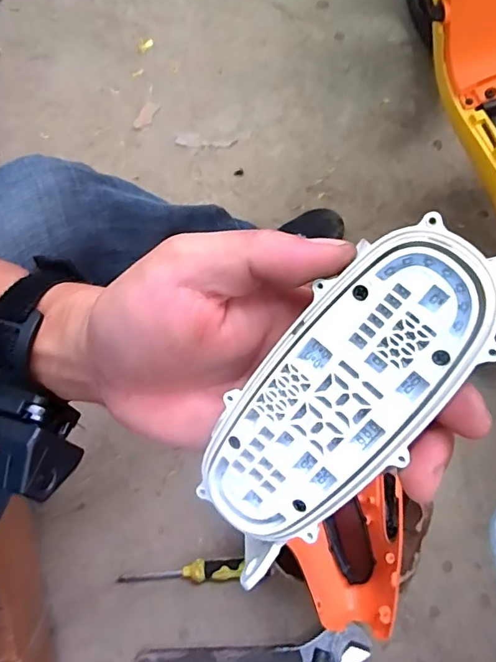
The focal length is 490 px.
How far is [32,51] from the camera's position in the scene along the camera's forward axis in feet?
3.117

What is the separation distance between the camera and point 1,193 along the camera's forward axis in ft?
1.085

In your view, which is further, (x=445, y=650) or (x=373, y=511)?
(x=445, y=650)

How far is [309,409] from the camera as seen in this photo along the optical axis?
0.546 feet

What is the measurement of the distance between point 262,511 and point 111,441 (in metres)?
0.612

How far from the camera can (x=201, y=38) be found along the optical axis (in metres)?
0.960

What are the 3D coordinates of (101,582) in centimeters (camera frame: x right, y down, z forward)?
(-20.1, 34.1, 67.8)

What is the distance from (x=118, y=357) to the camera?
0.629 feet

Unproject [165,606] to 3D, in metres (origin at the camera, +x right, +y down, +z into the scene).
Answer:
(-0.114, 0.375, 0.680)

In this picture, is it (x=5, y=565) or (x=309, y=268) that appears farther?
(x=5, y=565)

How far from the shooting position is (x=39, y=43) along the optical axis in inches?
37.73

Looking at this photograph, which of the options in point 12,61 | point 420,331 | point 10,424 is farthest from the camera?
point 12,61

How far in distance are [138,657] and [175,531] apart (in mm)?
160

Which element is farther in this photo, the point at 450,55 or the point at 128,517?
the point at 128,517

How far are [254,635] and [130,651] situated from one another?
6.55 inches

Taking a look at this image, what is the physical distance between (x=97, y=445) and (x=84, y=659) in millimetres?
276

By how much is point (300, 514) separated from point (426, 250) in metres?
0.098

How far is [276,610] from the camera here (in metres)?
0.679

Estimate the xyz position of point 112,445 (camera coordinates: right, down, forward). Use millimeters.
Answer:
(-204, 170, 740)

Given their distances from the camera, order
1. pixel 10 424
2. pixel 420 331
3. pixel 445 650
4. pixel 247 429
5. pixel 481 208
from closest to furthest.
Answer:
pixel 420 331 → pixel 247 429 → pixel 10 424 → pixel 445 650 → pixel 481 208

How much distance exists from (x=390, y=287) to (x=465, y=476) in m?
0.685

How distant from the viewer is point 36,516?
0.709m

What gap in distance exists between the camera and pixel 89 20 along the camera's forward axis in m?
0.972
